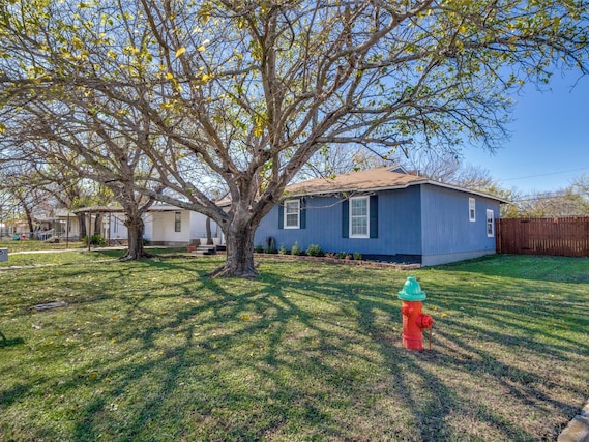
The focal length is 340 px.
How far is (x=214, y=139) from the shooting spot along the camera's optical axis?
24.7 feet

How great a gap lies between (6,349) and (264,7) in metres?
5.04

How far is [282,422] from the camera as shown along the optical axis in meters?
2.33

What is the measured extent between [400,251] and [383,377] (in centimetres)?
915

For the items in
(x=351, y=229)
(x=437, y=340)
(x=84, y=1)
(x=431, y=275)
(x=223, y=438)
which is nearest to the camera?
(x=223, y=438)

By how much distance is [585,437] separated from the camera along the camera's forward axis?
2.24 m

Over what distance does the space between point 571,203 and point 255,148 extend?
40243 mm

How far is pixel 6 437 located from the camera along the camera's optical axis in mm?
2243

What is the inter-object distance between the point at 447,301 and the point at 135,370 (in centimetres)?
507

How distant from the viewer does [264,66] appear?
18.9 feet

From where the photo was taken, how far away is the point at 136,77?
17.6ft

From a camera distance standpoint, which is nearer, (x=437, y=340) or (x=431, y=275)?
(x=437, y=340)

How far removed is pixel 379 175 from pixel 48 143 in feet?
37.8

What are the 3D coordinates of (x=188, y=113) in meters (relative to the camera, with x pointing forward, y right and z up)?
(6.65, -2.08, 2.12)

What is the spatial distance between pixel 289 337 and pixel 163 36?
6346mm

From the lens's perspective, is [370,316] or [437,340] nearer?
[437,340]

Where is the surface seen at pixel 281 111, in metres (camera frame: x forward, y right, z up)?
(7.16, -0.29, 2.33)

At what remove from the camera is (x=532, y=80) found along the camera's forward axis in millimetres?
5761

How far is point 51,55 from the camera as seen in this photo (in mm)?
5341

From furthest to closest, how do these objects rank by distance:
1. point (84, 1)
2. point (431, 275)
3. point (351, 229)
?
point (351, 229) → point (431, 275) → point (84, 1)

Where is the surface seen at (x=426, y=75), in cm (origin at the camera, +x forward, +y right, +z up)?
(665, 261, 288)

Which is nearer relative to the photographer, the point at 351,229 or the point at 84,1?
the point at 84,1

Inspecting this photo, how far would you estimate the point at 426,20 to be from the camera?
6177mm
